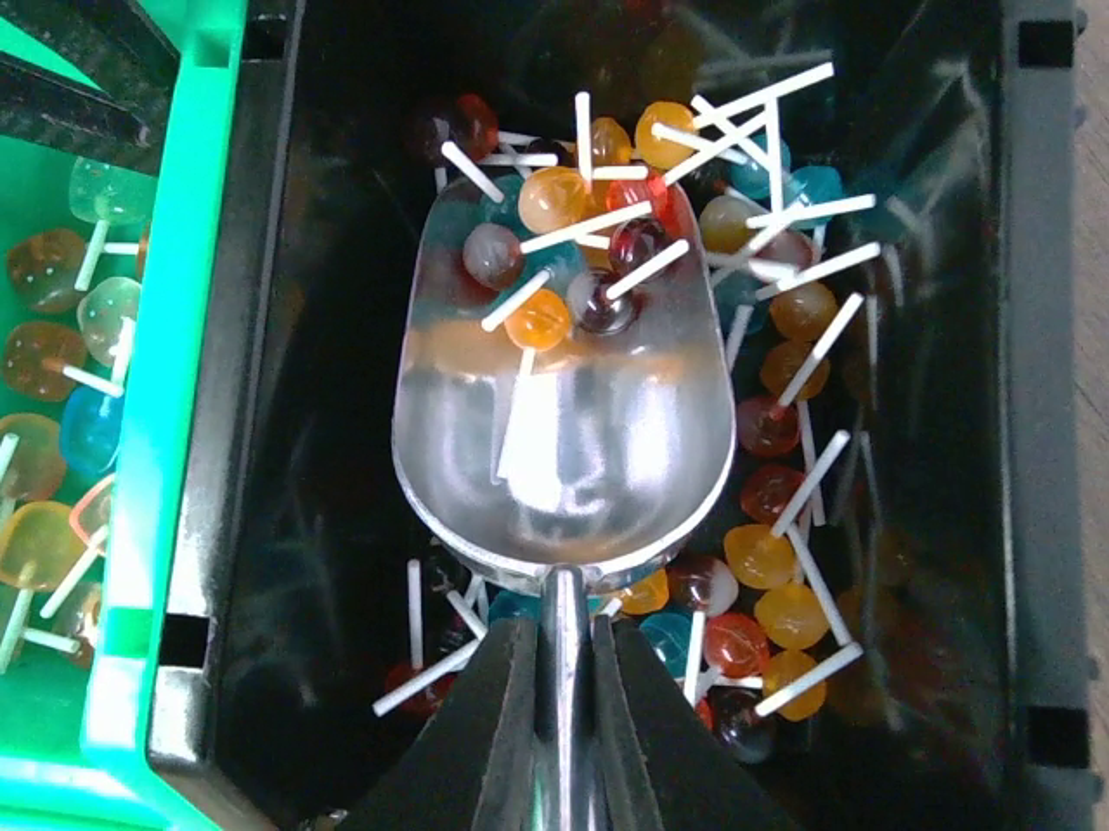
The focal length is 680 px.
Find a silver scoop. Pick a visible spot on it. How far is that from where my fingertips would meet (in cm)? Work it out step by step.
Where the fingertips would meet: pixel (562, 659), depth ≈ 9.5 cm
Silver scoop: pixel (626, 419), depth ≈ 12.2 cm
Forward = object depth - fingertip depth = 12.2 - 9.5 = 2.7 cm
Right of the fingertips ≈ 1.2 cm
Down from the fingertips ≈ -3.4 cm
Distance = √(forward² + right² + down²) = √(2.7² + 1.2² + (-3.4)²) = 4.5 cm
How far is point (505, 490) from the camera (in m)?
0.115
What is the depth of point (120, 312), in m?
0.173
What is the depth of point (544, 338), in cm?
12.9
